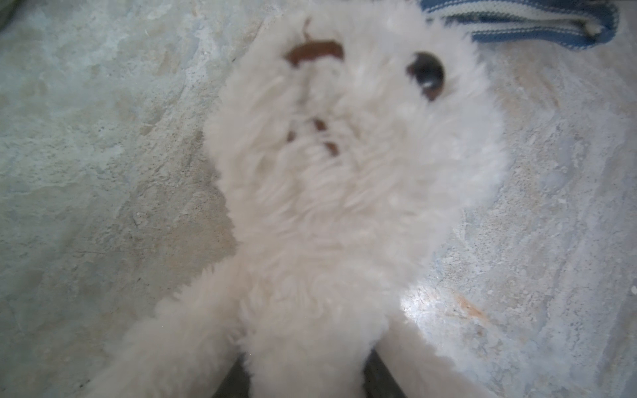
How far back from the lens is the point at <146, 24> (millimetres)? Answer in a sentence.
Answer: The distance between the lens and the point at <146, 24> is 151 millimetres.
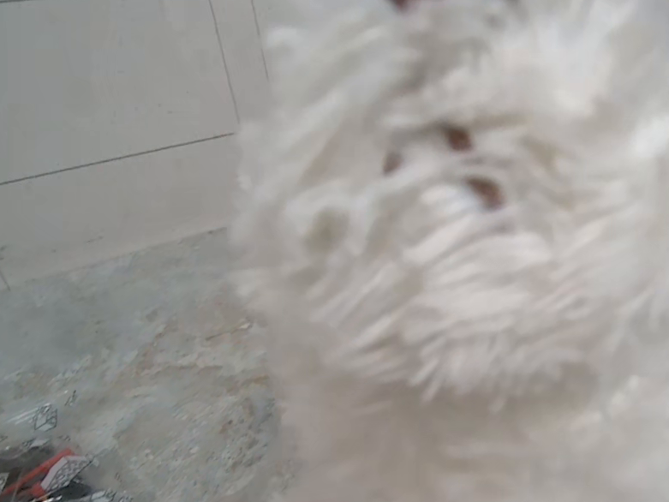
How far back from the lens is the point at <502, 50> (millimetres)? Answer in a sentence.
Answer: The distance between the lens and the point at <502, 50> is 62 millimetres.
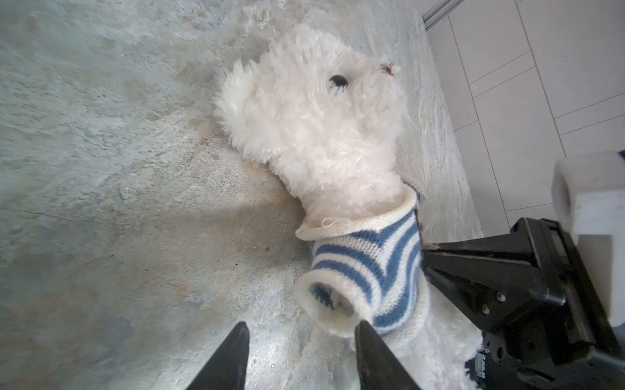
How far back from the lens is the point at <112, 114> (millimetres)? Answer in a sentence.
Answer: The distance between the lens and the point at <112, 114> is 139 millimetres.
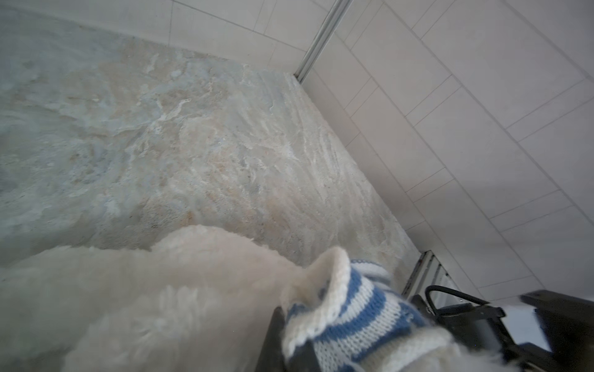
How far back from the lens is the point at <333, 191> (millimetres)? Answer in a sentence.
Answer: The distance between the lens and the point at <333, 191> is 526 millimetres.
